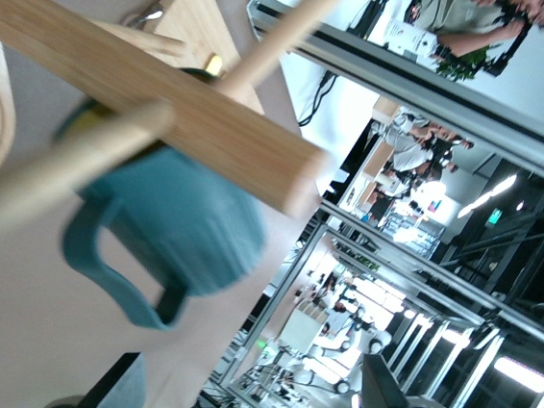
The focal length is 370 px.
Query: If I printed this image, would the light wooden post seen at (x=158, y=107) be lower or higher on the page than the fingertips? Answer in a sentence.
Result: The light wooden post seen at (x=158, y=107) is higher in the image.
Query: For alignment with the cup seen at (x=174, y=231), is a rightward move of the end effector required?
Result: Nope.
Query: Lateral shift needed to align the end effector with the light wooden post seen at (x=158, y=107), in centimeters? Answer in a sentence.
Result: Centering the tool tip on the light wooden post seen at (x=158, y=107) calls for a sideways translation of 2.6 cm to the left.
